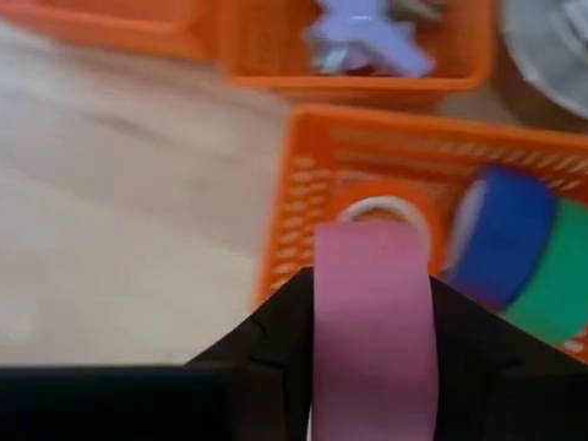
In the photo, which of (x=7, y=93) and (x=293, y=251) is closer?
(x=293, y=251)

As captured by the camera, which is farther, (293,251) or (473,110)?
(473,110)

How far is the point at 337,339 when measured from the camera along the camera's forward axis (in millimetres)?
77

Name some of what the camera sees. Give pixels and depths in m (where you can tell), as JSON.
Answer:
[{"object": "pink tape roll", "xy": [374, 331], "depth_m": 0.077}, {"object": "small orange basket", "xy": [475, 123]}, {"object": "outer band", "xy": [374, 282]}]

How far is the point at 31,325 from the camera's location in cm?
25.2

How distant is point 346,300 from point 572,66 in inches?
6.49

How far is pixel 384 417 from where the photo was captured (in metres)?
0.075

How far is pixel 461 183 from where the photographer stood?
19.9 centimetres

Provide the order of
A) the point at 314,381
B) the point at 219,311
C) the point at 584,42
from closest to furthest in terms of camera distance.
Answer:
1. the point at 314,381
2. the point at 584,42
3. the point at 219,311

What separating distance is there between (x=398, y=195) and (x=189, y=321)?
13.7 cm

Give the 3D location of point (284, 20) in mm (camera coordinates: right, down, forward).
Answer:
(-5, -109, 217)

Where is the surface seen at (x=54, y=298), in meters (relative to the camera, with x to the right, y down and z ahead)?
(-0.143, 0.047, 0.250)

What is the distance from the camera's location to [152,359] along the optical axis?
0.233 metres

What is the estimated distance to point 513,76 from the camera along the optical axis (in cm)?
18.2

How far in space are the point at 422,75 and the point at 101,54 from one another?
8.02 inches

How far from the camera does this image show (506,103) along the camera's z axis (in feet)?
0.653

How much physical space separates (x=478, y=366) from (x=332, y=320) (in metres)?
0.028

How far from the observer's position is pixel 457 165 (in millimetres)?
181
